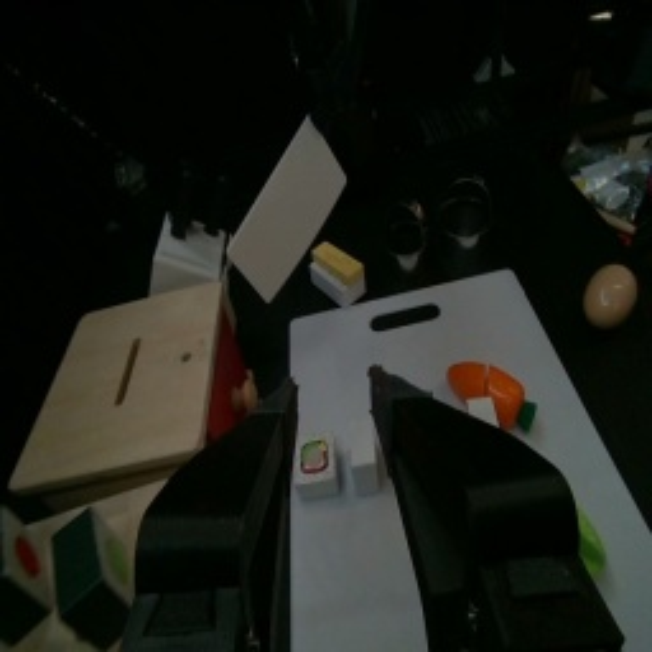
### How far is the white cutting board at (418, 360) to point (164, 579)? Roughly is fine. Reply in plain English.
~16 inches

### How far is point (597, 520) to point (553, 278)? Roughly is fine. Reply in plain English.
~9 inches

### How far is point (222, 599) to point (635, 375)? Roughly is fine. Reply in plain English.
~18 inches

### How far is point (357, 597) to point (350, 258)? Roughly is fine. Reply in plain English.
~12 inches

### Is the white cutting board at (418, 360) or is point (222, 599) the farther one from the camera? Reply in plain English.
My answer is the white cutting board at (418, 360).

